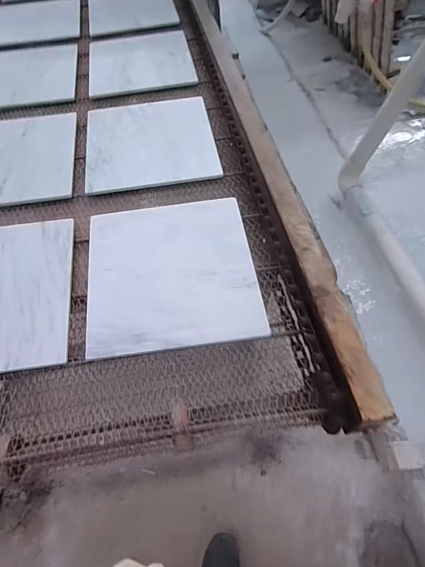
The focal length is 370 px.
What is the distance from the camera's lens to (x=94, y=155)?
32.23 inches

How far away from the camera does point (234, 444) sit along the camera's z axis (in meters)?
1.192

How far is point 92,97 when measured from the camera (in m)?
0.943

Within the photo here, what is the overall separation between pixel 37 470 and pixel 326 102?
7.415ft

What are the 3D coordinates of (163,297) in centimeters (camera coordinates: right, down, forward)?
(-8.7, 2.4, 64.3)

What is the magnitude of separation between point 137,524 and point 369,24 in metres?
2.429

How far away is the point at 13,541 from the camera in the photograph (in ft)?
3.451

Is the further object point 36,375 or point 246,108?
point 246,108

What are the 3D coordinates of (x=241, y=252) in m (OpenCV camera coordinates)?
(0.051, -0.058, 0.684)

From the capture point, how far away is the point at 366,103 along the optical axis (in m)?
2.173

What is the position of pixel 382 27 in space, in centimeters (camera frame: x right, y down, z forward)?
(84.4, -127.7, 182.1)

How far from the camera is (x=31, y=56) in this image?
1.041m

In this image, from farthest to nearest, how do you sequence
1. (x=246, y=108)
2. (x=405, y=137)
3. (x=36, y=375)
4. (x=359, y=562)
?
1. (x=405, y=137)
2. (x=359, y=562)
3. (x=246, y=108)
4. (x=36, y=375)

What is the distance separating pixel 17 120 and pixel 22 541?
115.0 centimetres

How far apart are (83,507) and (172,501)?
257 mm

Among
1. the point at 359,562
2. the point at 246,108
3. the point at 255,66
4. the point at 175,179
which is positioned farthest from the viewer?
the point at 255,66

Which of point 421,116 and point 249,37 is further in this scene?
point 249,37

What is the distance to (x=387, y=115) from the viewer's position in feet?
4.615

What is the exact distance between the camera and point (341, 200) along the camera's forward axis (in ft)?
5.433

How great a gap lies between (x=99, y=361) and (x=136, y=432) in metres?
0.124

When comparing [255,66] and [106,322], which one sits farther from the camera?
[255,66]

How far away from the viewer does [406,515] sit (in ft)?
3.562

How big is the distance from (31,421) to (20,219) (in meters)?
0.411
